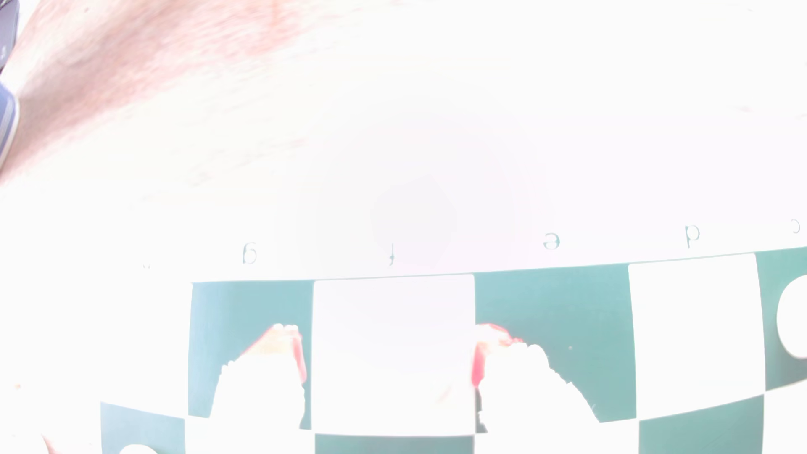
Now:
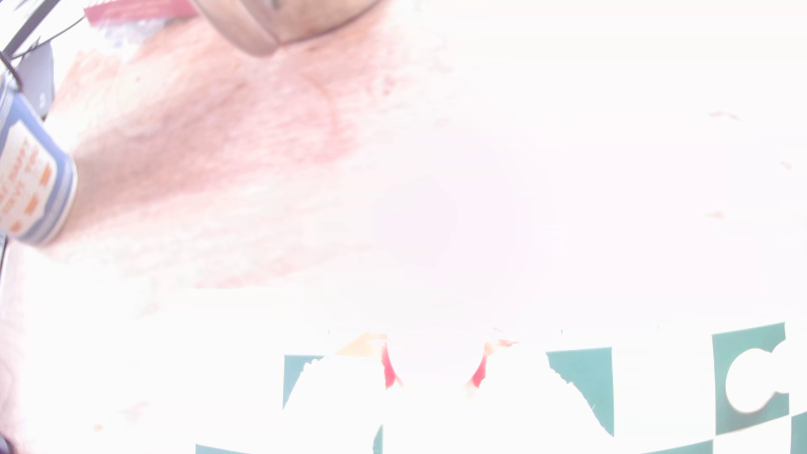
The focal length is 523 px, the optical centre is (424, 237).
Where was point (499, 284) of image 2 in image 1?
[471, 181]
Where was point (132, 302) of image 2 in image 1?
[51, 236]
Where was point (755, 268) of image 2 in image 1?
[795, 175]
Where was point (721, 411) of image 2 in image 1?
[772, 356]
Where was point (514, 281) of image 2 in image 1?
[492, 176]
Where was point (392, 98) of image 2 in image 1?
out of view
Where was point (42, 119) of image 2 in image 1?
[0, 70]
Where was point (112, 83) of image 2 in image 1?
[62, 19]
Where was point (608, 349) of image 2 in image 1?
[624, 266]
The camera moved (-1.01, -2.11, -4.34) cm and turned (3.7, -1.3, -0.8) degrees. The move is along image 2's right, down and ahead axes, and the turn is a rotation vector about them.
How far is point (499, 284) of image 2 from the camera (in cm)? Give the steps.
In image 1: (471, 181)
Lens distortion: small
Without the rotation = (471, 181) rotated by (-3.7, 1.3, 0.8) degrees = (483, 216)
Shift in y = 216 - 284 = -68 px
Pixels from centre = 216 - 237 = -21 px
Depth = (focal length * move down - pixels from centre * move ahead) / shift = (523 * (-2.11) - (-21) * (-4.34)) / (-68) = (-1103.53 - 91.14) / (-68) = -1194.67 / (-68) = 17.6 cm
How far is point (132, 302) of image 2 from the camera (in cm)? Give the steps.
In image 1: (51, 236)
Lens distortion: too large to triangulate
Depth: about 19.2 cm
